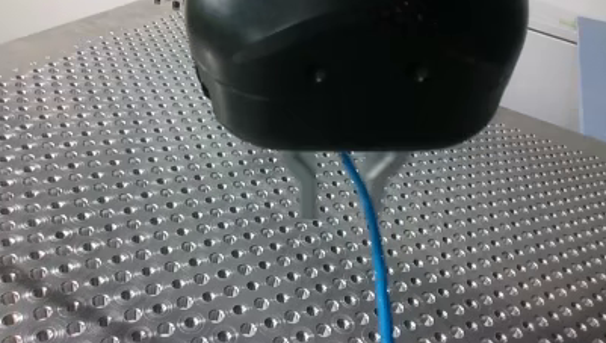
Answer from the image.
1. Is point [239, 179] nearer to the point the photo was taken from than point [301, 272]? True or false?
false
2. Give the depth of point [83, 162] relative to the camera.
34.5 centimetres
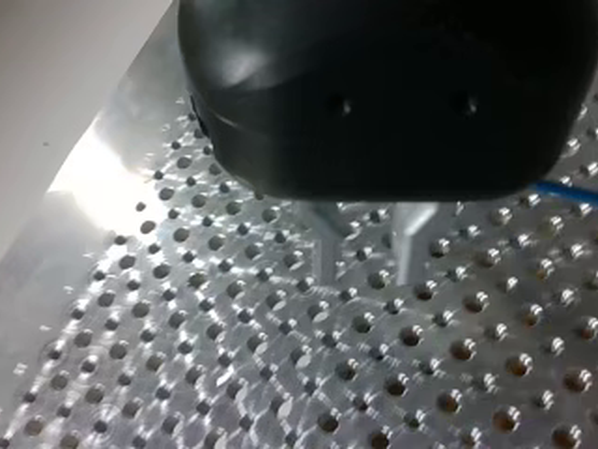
3. Is point [90, 141] nearer to the point the photo was taken from than point [157, 354]? True or false?
false
4. Give the depth of point [135, 197] relative to the camera.
29.7 centimetres
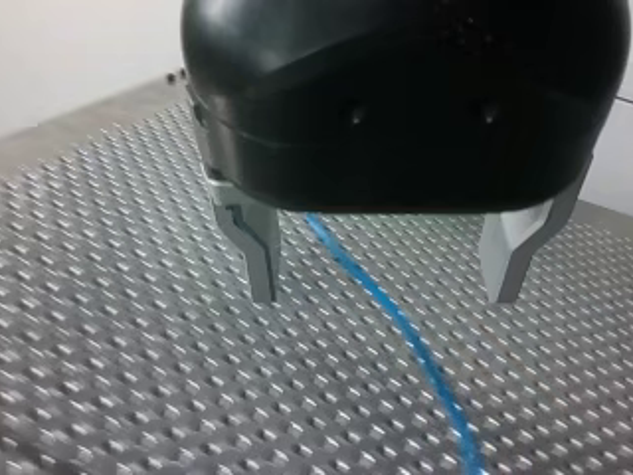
5. Is point [626, 242] nearer to the point the photo was taken from than the white wall at [30, 60]? True or false?
true
6. Give the depth of point [550, 418] relative to the camera.
35.8 centimetres
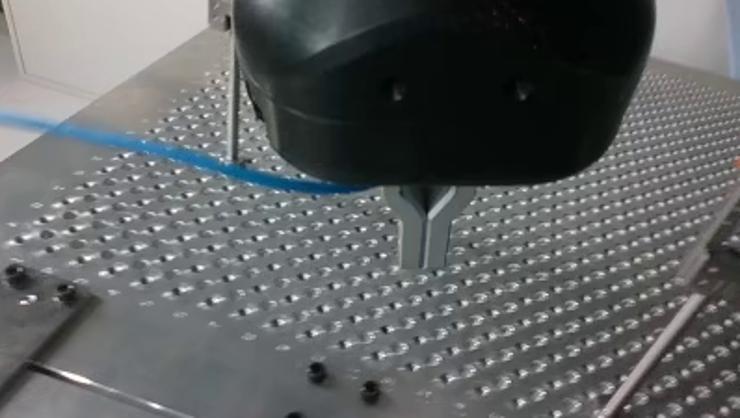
7. Is point [344, 318] nearer to the point the photo was taken from than point [495, 192]? True or false?
true
8. Give the depth of point [253, 348] relative to the camera.
30.4 centimetres
